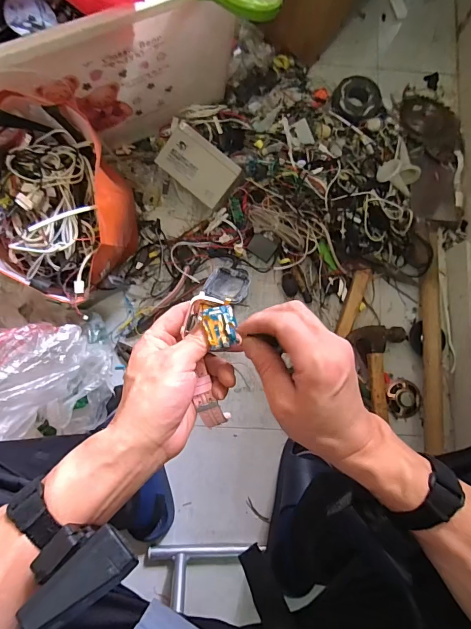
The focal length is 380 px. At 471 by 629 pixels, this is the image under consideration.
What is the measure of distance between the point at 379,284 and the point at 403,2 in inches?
26.90

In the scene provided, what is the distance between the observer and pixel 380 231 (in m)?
0.755

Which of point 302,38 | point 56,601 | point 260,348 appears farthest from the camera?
point 302,38

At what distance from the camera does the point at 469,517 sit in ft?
0.923

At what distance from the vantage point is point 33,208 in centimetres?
58.6

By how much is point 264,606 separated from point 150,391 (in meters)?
0.295

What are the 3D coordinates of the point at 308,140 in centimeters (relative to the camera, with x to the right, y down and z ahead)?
(15.2, -36.4, 81.3)

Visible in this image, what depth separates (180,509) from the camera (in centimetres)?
70.8

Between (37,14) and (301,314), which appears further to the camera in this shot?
(37,14)

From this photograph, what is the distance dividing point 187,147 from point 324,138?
293 mm

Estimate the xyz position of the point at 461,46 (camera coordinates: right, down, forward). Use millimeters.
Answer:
(508, -602, 885)

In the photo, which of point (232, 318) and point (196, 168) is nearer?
point (232, 318)

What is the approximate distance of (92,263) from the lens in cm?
56.4

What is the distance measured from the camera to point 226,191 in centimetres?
74.6

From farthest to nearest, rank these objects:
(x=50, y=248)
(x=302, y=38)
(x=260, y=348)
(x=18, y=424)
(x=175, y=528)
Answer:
(x=302, y=38)
(x=175, y=528)
(x=50, y=248)
(x=18, y=424)
(x=260, y=348)

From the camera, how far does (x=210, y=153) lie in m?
0.732

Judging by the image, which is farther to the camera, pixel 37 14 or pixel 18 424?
pixel 37 14

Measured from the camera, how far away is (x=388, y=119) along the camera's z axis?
0.854 meters

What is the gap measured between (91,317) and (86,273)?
0.491 ft

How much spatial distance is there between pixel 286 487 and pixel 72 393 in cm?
40.5

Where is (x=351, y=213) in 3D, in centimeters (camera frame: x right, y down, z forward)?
(22.6, -19.7, 75.8)

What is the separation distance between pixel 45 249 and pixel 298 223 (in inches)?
18.44

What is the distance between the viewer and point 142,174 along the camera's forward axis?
2.650ft
